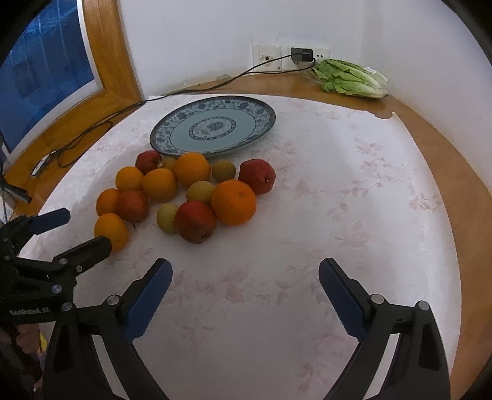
Operator: Advising a photographer using on-camera flash on two matching objects: which risks being underexposed, the bagged lettuce located at 347,78 or the red apple located at 257,172?
Robot: the bagged lettuce
Operator: If a background remover erased everything farther away than the nearer of the orange located at 233,202 and the bagged lettuce located at 347,78, would the orange located at 233,202 survive?
Robot: yes
Operator: Scanning this photo from top to bottom, which do you reach first, the bagged lettuce located at 347,78 or the orange located at 233,202?
Robot: the bagged lettuce
Operator: To drag a selection box from the center of the bagged lettuce located at 347,78 to the center of the orange located at 233,202 in top-origin pixel coordinates, would the y displacement be positive or negative?
Robot: positive
